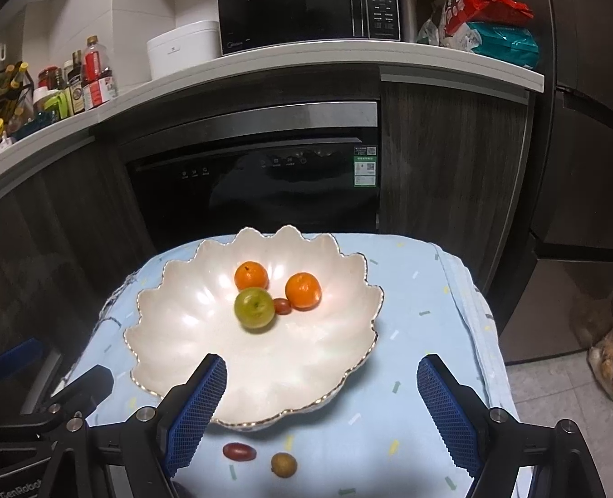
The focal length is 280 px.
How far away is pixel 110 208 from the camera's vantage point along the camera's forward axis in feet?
1.867

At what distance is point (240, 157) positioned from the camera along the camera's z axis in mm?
542

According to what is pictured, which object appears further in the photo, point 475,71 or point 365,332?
point 475,71

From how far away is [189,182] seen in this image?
58.5 cm

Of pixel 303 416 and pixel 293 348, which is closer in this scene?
pixel 303 416

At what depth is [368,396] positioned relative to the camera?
9.38 inches

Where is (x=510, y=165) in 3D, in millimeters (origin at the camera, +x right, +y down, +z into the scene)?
(427, -192, 458)

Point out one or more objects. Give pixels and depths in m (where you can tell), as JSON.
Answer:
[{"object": "white counter", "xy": [409, 59], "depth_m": 0.363}, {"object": "microwave", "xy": [304, 6]}, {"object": "small red fruit", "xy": [282, 305], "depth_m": 0.331}]

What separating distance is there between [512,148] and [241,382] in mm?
634

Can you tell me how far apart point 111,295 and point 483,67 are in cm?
76.8

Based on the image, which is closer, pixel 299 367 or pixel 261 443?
pixel 261 443

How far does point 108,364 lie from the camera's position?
0.938ft

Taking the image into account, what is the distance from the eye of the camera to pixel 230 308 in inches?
14.03

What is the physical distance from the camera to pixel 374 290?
274 millimetres

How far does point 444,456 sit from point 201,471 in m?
0.223

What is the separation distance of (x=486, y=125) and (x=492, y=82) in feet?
0.307

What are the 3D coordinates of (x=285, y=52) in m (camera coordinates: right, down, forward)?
(-0.040, -0.335, 0.386)

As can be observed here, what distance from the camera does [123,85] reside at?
1.916 feet
